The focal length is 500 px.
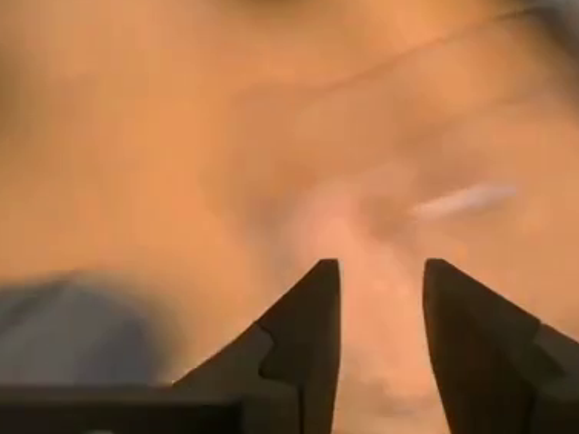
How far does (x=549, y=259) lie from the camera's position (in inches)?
11.17

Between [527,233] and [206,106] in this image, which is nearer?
[527,233]

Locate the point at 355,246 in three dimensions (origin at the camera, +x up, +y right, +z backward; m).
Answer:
(-0.018, 0.042, -0.308)

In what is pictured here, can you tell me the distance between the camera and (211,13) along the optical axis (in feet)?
1.300

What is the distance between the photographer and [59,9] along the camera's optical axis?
1.389 ft

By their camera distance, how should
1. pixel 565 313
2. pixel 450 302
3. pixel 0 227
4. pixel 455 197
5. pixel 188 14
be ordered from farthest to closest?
pixel 188 14
pixel 0 227
pixel 455 197
pixel 565 313
pixel 450 302

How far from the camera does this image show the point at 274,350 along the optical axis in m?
0.067

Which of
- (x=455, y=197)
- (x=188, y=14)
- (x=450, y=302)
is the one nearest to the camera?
(x=450, y=302)

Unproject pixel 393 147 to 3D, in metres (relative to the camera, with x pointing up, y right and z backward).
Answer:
(0.046, 0.070, -0.329)

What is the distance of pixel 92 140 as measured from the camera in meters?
0.369

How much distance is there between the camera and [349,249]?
308mm

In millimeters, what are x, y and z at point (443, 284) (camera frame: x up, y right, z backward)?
(-12, 28, -90)

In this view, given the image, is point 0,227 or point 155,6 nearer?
point 0,227

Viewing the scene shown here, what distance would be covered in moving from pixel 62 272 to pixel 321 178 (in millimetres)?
177

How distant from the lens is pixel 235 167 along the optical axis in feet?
1.124

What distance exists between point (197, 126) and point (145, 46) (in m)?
0.089

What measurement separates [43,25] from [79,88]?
0.077 meters

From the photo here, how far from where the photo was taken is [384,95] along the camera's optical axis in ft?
1.129

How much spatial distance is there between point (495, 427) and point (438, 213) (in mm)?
247

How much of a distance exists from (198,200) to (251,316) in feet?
0.284

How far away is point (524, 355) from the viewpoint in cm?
6.3

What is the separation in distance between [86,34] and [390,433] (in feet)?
1.201

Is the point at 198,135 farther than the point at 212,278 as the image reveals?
Yes
